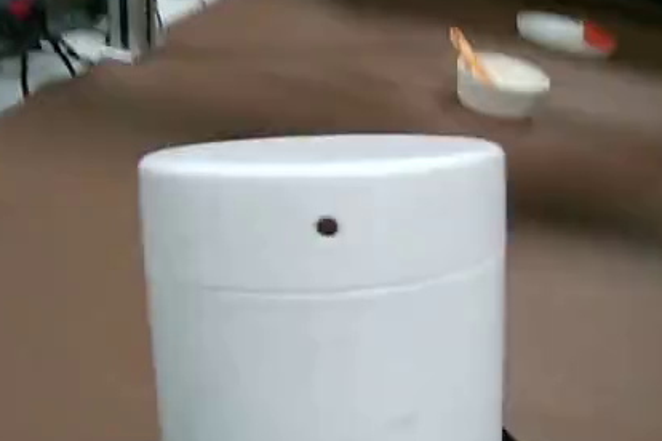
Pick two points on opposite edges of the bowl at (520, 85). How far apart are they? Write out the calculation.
True size: about 11.6 cm
Edges: (458, 85), (549, 85)
Size in pixels = 549 - 458 = 91 px
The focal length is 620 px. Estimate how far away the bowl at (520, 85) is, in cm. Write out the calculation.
Distance from the camera = focal length * true size / size in pixels = 620 * 11.6 / 91 = 79.0 cm
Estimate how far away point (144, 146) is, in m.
0.563
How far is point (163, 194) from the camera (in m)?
0.084
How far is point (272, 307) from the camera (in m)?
0.080
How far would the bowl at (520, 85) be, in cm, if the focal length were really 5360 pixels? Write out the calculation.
Distance from the camera = focal length * true size / size in pixels = 5360 * 11.6 / 91 = 683.3 cm
